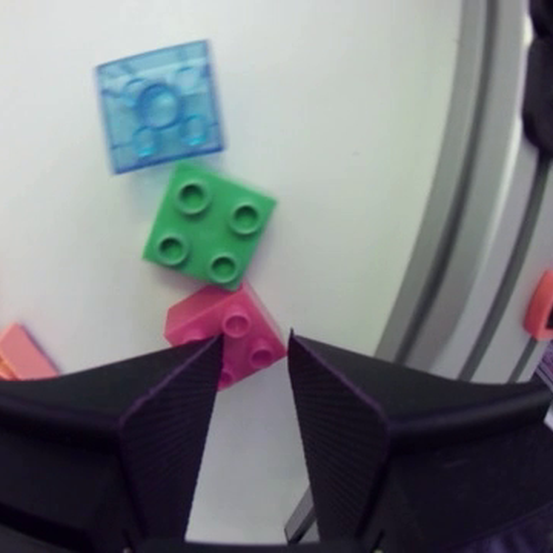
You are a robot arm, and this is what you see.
Looking from the camera, on which side of the orange brick at (x=9, y=355) would you find the green square brick at (x=208, y=226), right or left? right
Moving the center of a region of interest from the orange brick at (x=9, y=355) over to the pink brick at (x=223, y=327), is the horizontal move to the right or left? right
